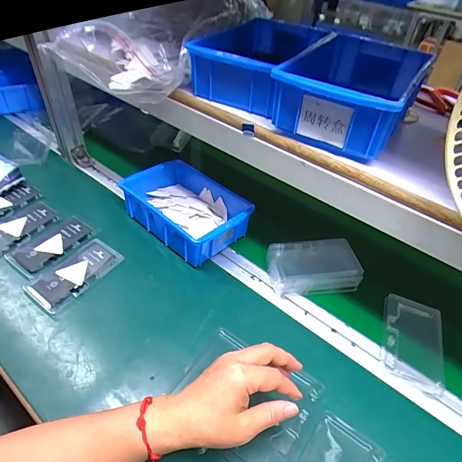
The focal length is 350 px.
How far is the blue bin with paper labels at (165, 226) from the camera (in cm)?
59.6
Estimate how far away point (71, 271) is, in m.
0.512
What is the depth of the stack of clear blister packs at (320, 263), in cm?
53.6
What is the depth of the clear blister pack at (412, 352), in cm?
46.8
